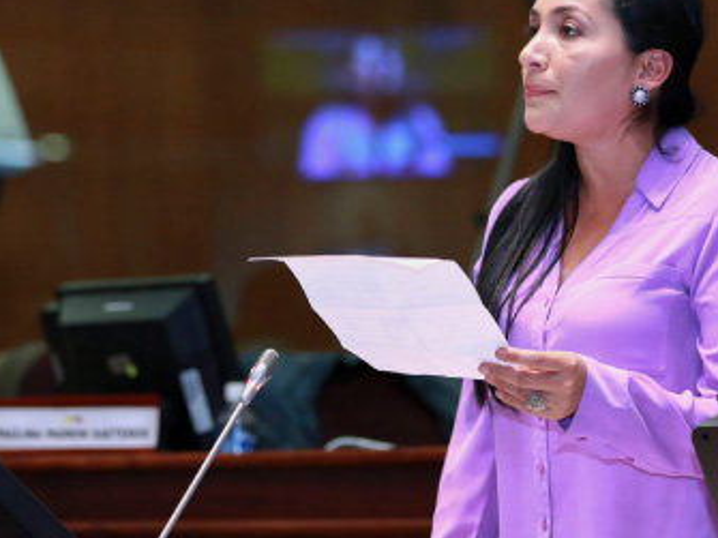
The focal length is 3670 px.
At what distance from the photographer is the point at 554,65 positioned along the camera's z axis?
4127mm

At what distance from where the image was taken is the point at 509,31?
11693 mm

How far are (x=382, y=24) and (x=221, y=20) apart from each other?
1.83 ft

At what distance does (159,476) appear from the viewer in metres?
6.48

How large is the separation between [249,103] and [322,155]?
32 cm

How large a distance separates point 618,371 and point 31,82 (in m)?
8.61

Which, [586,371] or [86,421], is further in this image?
[86,421]

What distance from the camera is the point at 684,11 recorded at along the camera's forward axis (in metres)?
4.20

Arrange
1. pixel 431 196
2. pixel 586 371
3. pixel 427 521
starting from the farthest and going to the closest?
pixel 431 196
pixel 427 521
pixel 586 371

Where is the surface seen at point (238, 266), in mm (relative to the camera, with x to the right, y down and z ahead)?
(-390, -7, 11935)

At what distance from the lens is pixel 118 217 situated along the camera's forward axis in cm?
1211

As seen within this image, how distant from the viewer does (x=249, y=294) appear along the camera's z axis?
11903 millimetres

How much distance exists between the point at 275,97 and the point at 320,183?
1.10ft

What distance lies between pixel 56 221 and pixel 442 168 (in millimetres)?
1326

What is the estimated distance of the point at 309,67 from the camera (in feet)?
39.2

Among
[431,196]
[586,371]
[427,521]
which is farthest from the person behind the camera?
[431,196]

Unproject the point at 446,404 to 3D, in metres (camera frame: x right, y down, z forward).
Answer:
(0.22, 0.34, 9.16)

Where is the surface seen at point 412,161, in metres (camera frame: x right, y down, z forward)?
(0.17, -0.35, 11.83)

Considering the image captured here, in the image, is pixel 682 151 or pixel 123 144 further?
pixel 123 144

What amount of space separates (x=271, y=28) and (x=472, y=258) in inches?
42.3

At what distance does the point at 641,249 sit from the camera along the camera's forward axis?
3985 mm

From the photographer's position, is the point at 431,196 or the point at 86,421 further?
the point at 431,196

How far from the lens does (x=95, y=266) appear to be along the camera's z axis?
12.1 metres
